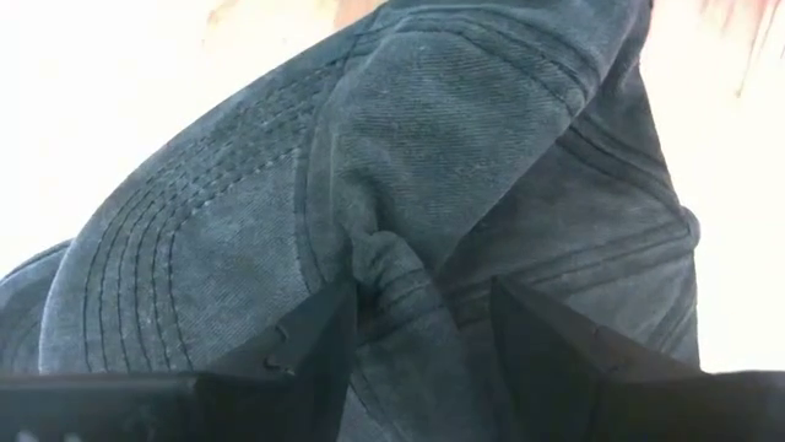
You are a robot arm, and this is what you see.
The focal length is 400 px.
how far do the fingers have to go forward to get to the stitched brim at (161, 270)
Answer:
1.0 cm.
am i left of the stitched brim at (161, 270)
Answer:
No.
